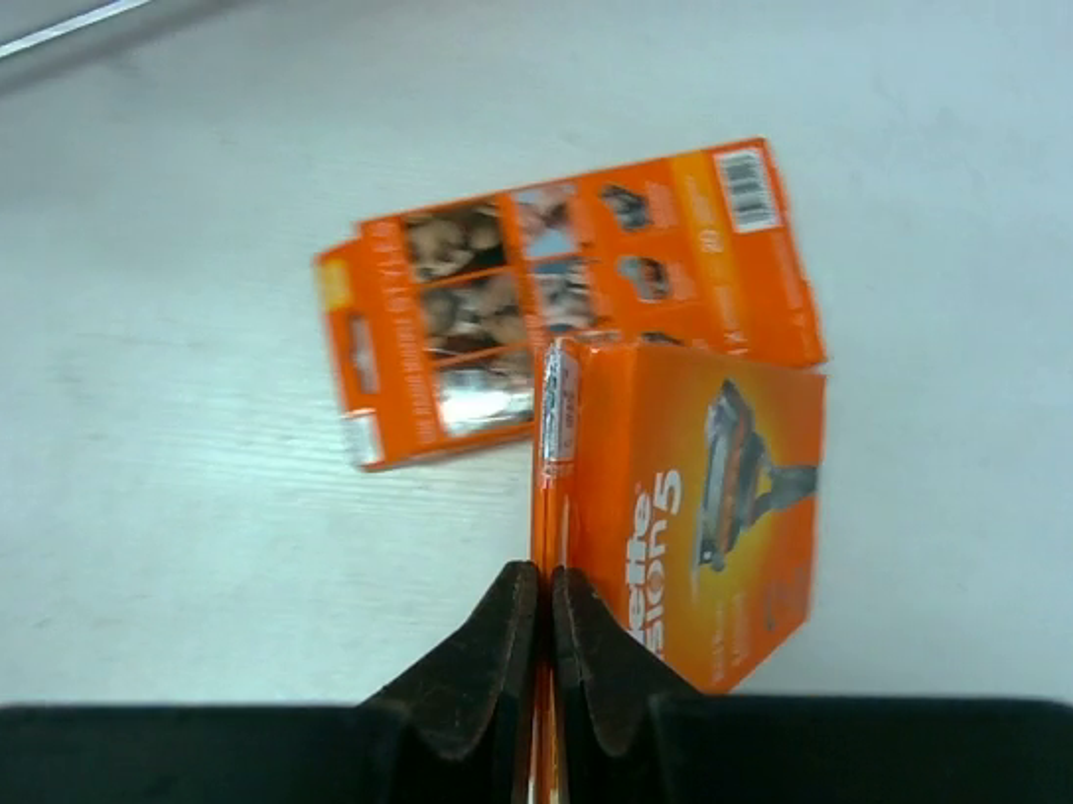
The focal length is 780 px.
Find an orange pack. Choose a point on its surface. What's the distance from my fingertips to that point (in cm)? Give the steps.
Where the fingertips would meet: at (531, 568), depth ≈ 14.9 cm
Orange pack: at (446, 296), depth ≈ 31.2 cm
Ahead = object depth - fingertip depth = 31.2 - 14.9 = 16.3 cm
Right of the fingertips ≈ -3.7 cm
Down from the fingertips ≈ -8.9 cm
Straight-line distance = √(ahead² + right² + down²) = √(16.3² + (-3.7)² + (-8.9)²) = 18.9 cm
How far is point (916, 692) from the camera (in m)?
0.32
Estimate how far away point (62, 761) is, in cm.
3.2
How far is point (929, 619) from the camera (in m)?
0.33
